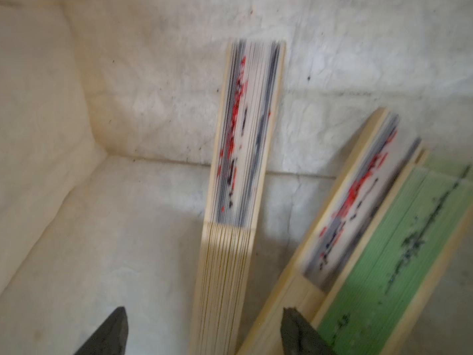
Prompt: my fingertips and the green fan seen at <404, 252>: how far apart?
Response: ~0.098 meters

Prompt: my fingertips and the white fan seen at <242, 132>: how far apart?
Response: ~0.093 meters

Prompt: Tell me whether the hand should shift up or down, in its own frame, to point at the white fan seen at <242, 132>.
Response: up

